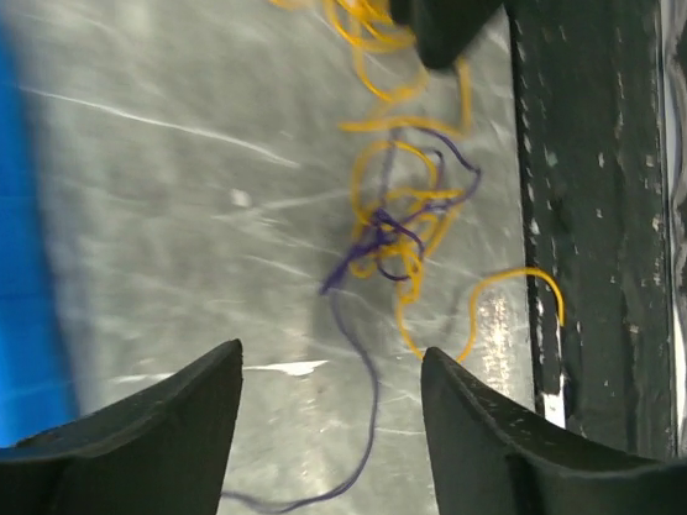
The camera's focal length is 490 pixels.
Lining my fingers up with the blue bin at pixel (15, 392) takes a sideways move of 5 in to the left.
